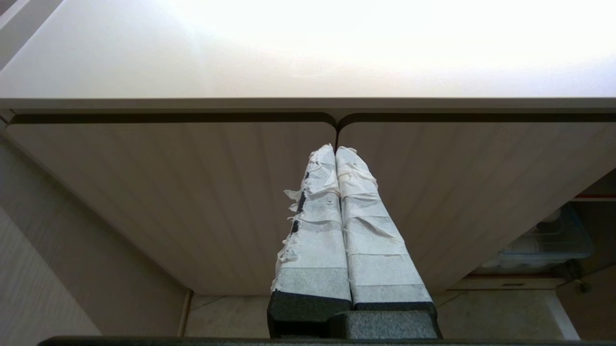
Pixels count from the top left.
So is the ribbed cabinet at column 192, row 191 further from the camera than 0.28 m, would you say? Yes.
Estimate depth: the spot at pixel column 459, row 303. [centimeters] 109.6
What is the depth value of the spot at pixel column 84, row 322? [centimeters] 61.3
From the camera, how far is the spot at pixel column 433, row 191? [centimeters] 50.6
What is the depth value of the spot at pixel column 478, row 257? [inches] 30.3
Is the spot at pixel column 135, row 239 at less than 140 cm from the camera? Yes.
